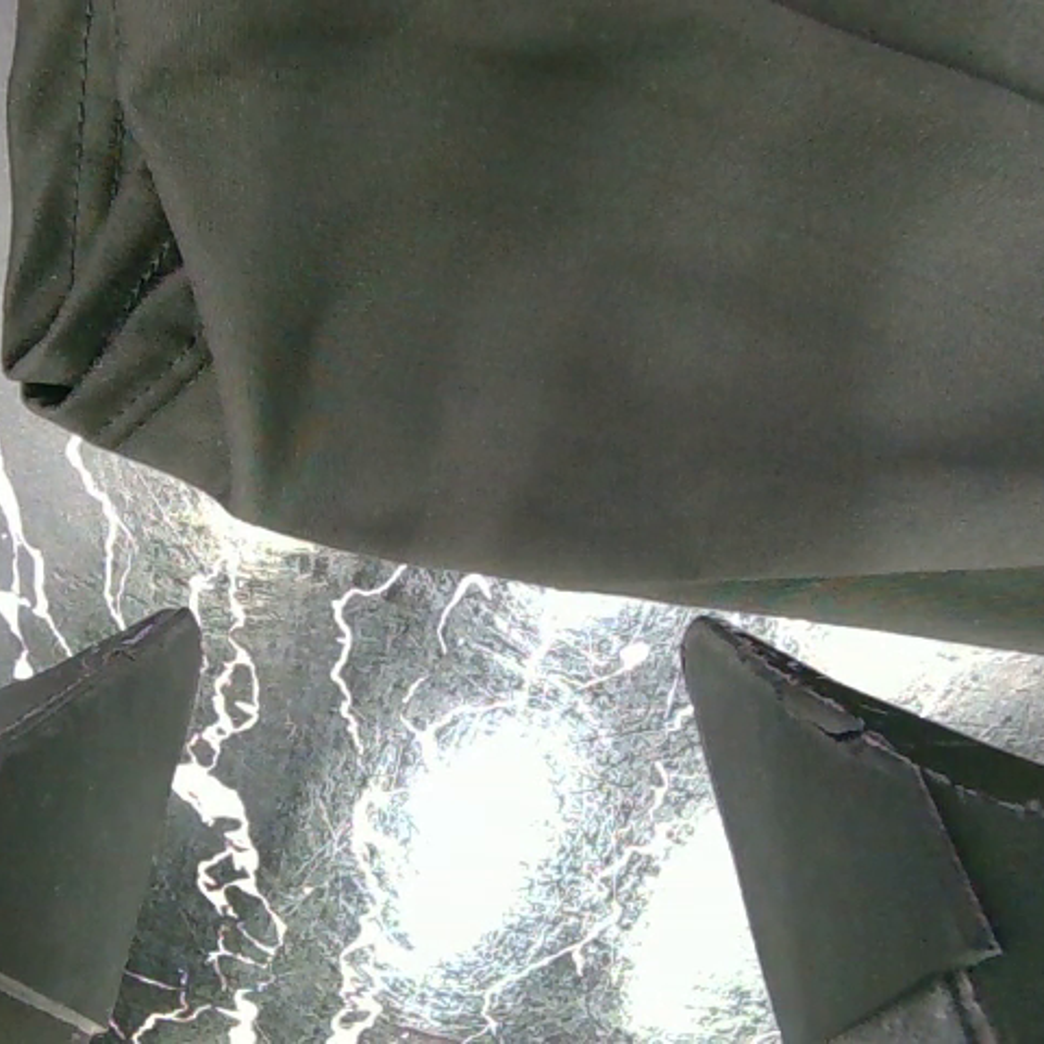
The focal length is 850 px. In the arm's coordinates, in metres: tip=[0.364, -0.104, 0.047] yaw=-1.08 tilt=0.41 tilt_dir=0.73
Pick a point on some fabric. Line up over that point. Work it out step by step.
Fabric: pixel (738, 303)
Where the gripper would land: (462, 544)
Error right in the image ≈ 0.049 m
Error up in the image ≈ 0.053 m
Image right, in the arm's axes = (cos(yaw), sin(yaw)) = (cos(-1.08), sin(-1.08)) = (0.471, -0.882)
Image up, in the arm's axes = (-sin(yaw), cos(yaw)) = (0.882, 0.471)
Move = error right · image right + error up · image up = 0.049 · (0.471, -0.882) + 0.053 · (0.882, 0.471) = (0.070, -0.018) m
New position = tip + move = (0.364, -0.104) + (0.070, -0.018) = (0.434, -0.122) m
Distance to move = √(0.070² + (-0.018)²) = 0.072 m
Lined up to begin with (within 0.02 m)? 0.072 ≥ 0.02, so no
